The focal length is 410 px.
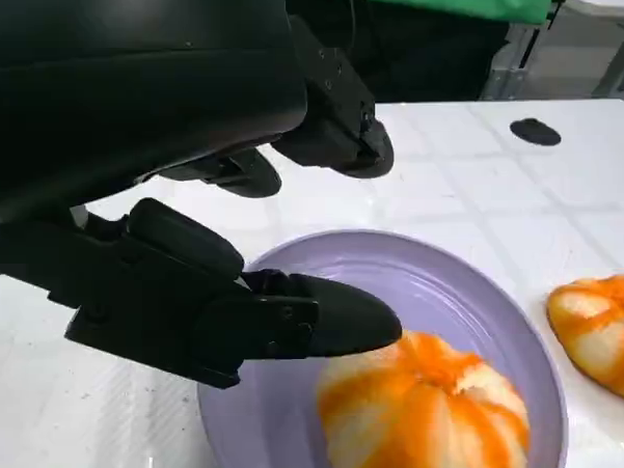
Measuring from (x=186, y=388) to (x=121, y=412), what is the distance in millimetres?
35

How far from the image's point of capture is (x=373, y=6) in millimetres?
632

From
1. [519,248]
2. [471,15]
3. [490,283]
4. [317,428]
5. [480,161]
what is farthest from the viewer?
[471,15]

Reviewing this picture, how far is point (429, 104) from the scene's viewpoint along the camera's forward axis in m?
0.523

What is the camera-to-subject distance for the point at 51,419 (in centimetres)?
21.9

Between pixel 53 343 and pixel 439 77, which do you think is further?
pixel 439 77

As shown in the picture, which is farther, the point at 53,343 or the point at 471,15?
the point at 471,15

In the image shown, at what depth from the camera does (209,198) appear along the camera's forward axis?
1.180ft

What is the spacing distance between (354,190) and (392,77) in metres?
0.410

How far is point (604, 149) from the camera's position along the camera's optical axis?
47.2 centimetres

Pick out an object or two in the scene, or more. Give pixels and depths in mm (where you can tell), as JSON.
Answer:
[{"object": "plate", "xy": [434, 286], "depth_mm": 290}, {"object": "plated bun", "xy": [423, 411]}]

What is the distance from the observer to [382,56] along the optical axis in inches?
26.73

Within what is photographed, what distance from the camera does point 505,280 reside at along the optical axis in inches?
12.39

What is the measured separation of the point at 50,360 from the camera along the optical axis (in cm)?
24.3

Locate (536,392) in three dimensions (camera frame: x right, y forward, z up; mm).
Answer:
(128, 230, -91)

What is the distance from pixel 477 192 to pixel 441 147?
0.079 metres

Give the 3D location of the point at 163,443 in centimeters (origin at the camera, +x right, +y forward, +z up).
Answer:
(-7.8, 21.5, -11.1)

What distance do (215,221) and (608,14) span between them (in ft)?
2.705
